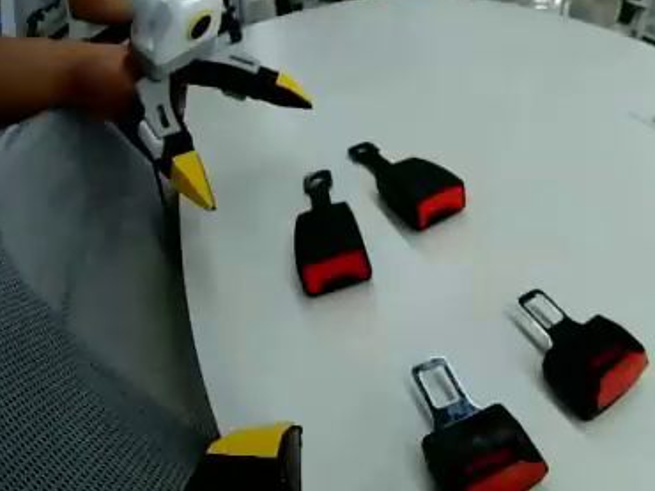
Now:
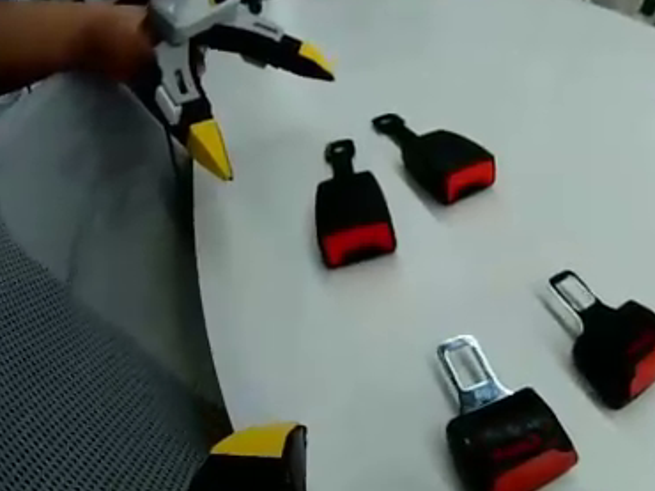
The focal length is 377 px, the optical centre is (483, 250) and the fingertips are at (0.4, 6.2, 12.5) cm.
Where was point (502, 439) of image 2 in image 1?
[474, 453]
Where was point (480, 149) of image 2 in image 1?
[450, 175]
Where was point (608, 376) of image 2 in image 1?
[576, 390]
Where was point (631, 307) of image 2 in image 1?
[598, 321]
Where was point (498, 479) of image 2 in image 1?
out of view
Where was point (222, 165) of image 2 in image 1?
[204, 196]
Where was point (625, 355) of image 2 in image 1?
[592, 368]
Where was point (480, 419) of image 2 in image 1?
[453, 434]
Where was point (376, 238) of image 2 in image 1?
[352, 267]
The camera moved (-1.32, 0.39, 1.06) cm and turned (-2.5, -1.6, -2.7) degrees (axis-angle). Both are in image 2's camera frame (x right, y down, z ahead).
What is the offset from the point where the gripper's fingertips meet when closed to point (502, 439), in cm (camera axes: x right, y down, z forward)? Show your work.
Same point in image 1: (474, 453)
Lens distortion: too large to triangulate
Depth by eye ≈ 15.0 cm
Right of the camera ≈ 0.8 cm
Down from the camera ≈ 8.3 cm
Offset = (right, down, depth) - fingertips = (0.8, 8.3, 15.0) - (0.4, 6.2, 12.5) = (0.4, 2.1, 2.5) cm
Is that point where the fingertips would close? no
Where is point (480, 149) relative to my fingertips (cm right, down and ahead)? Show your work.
Same point in image 1: (450, 175)
Lens distortion: small
With the camera's turn undone = (450, 175) rotated by (2.5, 1.6, 2.7) degrees = (464, 157)
Disparity in x = 464 - 480 = -16 px
Pixels from centre = 464 - 483 = -19 px
Depth = (focal length × move right - pixels from centre × move ahead) / disparity = (377 × (-1.32) - (-19) × 1.06) / (-16) = (-497.64 - (-20.14)) / (-16) = -477.5 / (-16) = 29.8 cm
Right of the camera ≈ -0.3 cm
Down from the camera ≈ -8.2 cm
Offset = (right, down, depth) - fingertips = (-0.3, -8.2, 29.8) - (0.4, 6.2, 12.5) = (-0.7, -14.4, 17.3) cm
Is that point where the fingertips would close? no
